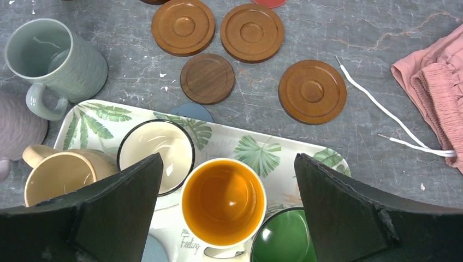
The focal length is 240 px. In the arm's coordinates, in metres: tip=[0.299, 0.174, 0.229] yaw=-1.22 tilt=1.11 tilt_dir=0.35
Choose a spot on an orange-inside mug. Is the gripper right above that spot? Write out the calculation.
Orange-inside mug: pixel (224, 197)
Where the gripper would land: (228, 173)
Offset right in the image: about -0.007 m
Offset up in the image: about -0.034 m
Image right, in the arm's axes = (cos(yaw), sin(yaw)) = (cos(-1.22), sin(-1.22)) = (0.344, -0.939)
Image up, in the arm's axes = (-sin(yaw), cos(yaw)) = (0.939, 0.344)
Move = offset right * image right + offset up * image up = -0.007 * (0.344, -0.939) + (-0.034) * (0.939, 0.344) = (-0.034, -0.005) m
Goal = tip + move = (0.299, 0.174) + (-0.034, -0.005) = (0.265, 0.169) m
Length of the move = sqrt((-0.034)^2 + (-0.005)^2) = 0.034 m
Lined up (within 0.02 m)? 0.034 >= 0.02, so no
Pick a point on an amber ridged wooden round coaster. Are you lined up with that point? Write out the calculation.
Amber ridged wooden round coaster: pixel (312, 92)
Where the gripper would land: (228, 173)
Offset right in the image: about 0.138 m
Offset up in the image: about 0.132 m
Image right, in the arm's axes = (cos(yaw), sin(yaw)) = (cos(-1.22), sin(-1.22)) = (0.344, -0.939)
Image up, in the arm's axes = (-sin(yaw), cos(yaw)) = (0.939, 0.344)
Move = offset right * image right + offset up * image up = 0.138 * (0.344, -0.939) + 0.132 * (0.939, 0.344) = (0.171, -0.084) m
Goal = tip + move = (0.299, 0.174) + (0.171, -0.084) = (0.470, 0.090) m
Length of the move = sqrt(0.171^2 + (-0.084)^2) = 0.191 m
Lined up (within 0.02 m)? 0.191 >= 0.02, so no
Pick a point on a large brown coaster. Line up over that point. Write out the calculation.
Large brown coaster: pixel (251, 27)
Where the gripper would land: (228, 173)
Offset right in the image: about 0.040 m
Offset up in the image: about 0.252 m
Image right, in the arm's axes = (cos(yaw), sin(yaw)) = (cos(-1.22), sin(-1.22)) = (0.344, -0.939)
Image up, in the arm's axes = (-sin(yaw), cos(yaw)) = (0.939, 0.344)
Move = offset right * image right + offset up * image up = 0.040 * (0.344, -0.939) + 0.252 * (0.939, 0.344) = (0.250, 0.049) m
Goal = tip + move = (0.299, 0.174) + (0.250, 0.049) = (0.549, 0.223) m
Length of the move = sqrt(0.250^2 + 0.049^2) = 0.255 m
Lined up to begin with (within 0.02 m)? 0.255 >= 0.02, so no
